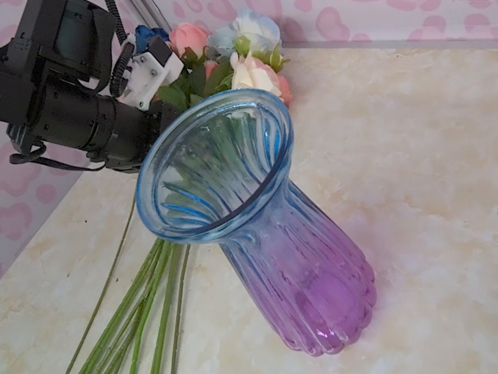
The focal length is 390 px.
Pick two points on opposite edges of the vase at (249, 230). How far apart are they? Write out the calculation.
Physical size ≈ 21.3 cm
Endpoints: (186, 111), (315, 355)
Size in pixels = sqrt((315 - 186)^2 + (355 - 111)^2) = 276 px
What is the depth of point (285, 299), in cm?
27.7
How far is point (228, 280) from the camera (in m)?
0.441
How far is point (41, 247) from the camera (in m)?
0.608
